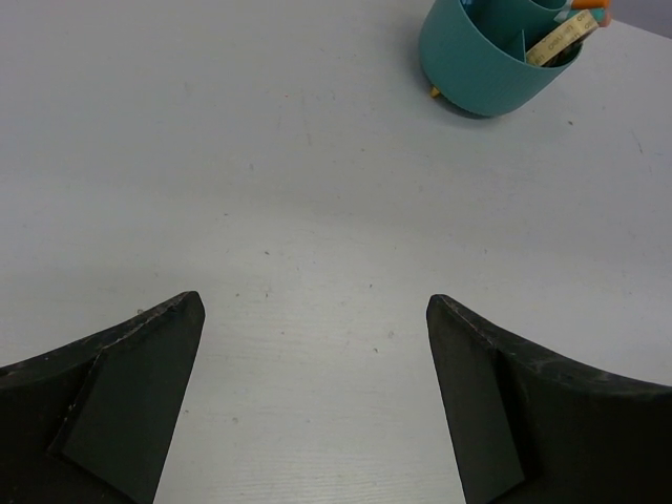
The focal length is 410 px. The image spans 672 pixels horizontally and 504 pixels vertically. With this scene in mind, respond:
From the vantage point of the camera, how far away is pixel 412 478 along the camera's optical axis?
32.2cm

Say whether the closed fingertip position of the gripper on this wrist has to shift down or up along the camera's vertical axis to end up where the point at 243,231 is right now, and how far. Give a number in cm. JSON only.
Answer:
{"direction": "up", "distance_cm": 3.7}

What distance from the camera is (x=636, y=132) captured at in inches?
21.30

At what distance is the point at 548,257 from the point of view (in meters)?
0.430

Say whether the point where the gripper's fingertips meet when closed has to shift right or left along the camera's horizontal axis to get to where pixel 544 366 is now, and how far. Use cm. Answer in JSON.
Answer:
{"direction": "right", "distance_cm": 4.8}

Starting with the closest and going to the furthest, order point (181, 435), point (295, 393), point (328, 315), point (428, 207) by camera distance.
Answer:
point (181, 435), point (295, 393), point (328, 315), point (428, 207)

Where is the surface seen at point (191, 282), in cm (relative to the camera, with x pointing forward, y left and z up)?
(32.0, 10.6, -2.1)

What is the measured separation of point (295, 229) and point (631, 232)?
403 millimetres

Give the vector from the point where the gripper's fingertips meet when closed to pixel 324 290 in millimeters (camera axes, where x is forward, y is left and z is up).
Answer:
(200, -3, -12)

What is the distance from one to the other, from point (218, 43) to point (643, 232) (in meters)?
0.520

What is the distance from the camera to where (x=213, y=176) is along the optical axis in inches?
13.87

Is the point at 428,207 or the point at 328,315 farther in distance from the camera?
the point at 428,207

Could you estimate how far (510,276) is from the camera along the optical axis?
409 millimetres

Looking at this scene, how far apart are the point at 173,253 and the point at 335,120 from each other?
203mm

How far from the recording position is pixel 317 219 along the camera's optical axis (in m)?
0.368

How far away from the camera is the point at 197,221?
337mm

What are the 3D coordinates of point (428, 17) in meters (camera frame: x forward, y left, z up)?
(0.420, -0.104, 0.245)

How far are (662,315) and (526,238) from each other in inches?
7.24

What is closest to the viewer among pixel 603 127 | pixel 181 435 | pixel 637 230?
pixel 181 435

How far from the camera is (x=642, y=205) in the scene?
1.638 ft

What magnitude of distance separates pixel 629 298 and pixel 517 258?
0.146m

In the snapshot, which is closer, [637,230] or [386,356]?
[386,356]

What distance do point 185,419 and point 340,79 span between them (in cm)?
34.7

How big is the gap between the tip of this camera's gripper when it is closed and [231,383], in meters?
0.187

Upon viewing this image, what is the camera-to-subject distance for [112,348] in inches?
3.60

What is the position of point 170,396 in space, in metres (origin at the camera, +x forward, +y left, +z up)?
(0.122, 0.047, -0.042)

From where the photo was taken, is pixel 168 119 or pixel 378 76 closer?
pixel 168 119
